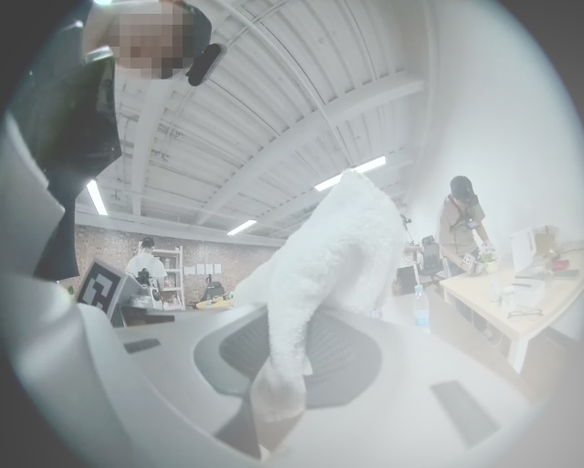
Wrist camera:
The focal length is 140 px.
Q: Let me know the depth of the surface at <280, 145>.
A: About 1.82 meters
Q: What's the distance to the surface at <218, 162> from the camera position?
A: About 2.11 meters
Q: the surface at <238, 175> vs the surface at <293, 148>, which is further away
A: The surface at <238, 175>
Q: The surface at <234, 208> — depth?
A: About 3.64 meters
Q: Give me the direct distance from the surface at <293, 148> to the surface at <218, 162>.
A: About 1.35 meters
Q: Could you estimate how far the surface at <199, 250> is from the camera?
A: About 3.79 meters
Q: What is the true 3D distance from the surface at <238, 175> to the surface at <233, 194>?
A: About 0.42 meters
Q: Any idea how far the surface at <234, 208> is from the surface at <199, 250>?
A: About 1.80 meters
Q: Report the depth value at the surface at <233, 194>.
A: About 2.60 meters
